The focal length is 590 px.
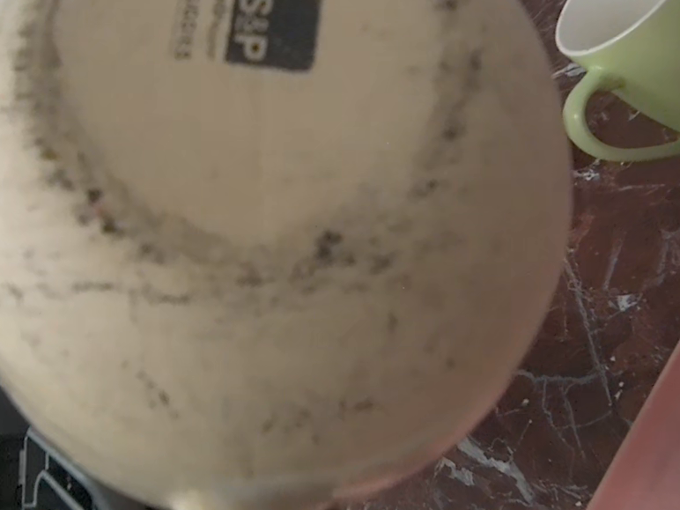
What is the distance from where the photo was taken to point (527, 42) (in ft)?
0.252

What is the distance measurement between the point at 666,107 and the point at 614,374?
136 mm

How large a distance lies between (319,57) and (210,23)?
13 millimetres

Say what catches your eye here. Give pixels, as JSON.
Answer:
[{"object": "mug", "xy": [254, 182]}]

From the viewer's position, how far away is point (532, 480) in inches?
14.46

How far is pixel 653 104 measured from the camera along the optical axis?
345 mm

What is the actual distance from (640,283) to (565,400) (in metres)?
0.075

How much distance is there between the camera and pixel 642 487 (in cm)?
31.3

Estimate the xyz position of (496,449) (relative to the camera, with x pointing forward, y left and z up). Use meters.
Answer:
(0.397, -0.090, -0.109)

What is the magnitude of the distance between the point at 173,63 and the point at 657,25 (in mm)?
306

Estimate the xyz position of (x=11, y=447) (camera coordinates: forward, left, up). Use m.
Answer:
(0.170, 0.100, -0.054)

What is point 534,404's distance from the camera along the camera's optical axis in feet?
1.283

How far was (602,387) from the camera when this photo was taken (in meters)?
0.360

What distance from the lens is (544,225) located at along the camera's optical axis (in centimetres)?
7.7

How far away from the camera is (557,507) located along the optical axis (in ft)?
1.139
